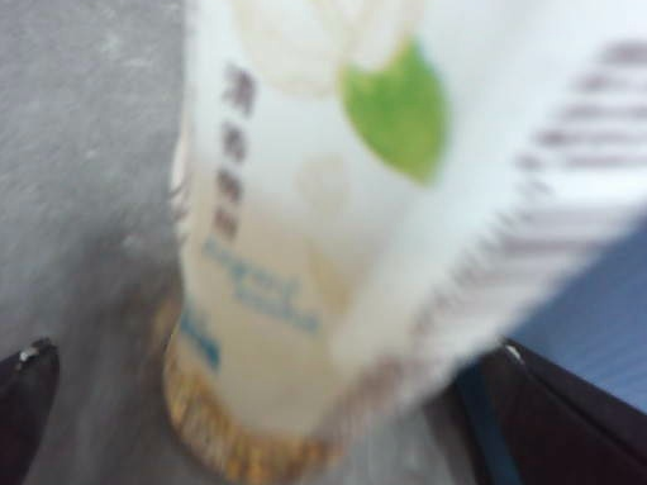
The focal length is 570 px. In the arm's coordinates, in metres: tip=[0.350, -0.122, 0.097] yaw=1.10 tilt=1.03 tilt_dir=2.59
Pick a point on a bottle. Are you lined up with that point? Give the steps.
Bottle: at (365, 200)
Spot straight below the gripper: (245, 451)
Error right in the image ≈ 0.001 m
Error up in the image ≈ -0.011 m, after correcting for the viewing angle (in raw pixels, the point is above the landing spot)
Image right, in the arm's axes = (cos(yaw), sin(yaw)) = (cos(1.10), sin(1.10)) = (0.454, 0.891)
Image up, in the arm's axes = (-sin(yaw), cos(yaw)) = (-0.891, 0.454)
Move = error right × image right + error up × image up = 0.001 × (0.454, 0.891) + (-0.011) × (-0.891, 0.454) = (0.010, -0.004) m
Goal = tip + move = (0.350, -0.122) + (0.010, -0.004) = (0.360, -0.126) m
Distance to move = √(0.010² + (-0.004)²) = 0.011 m
Lined up (within 0.02 m)? 0.011 < 0.02, so yes
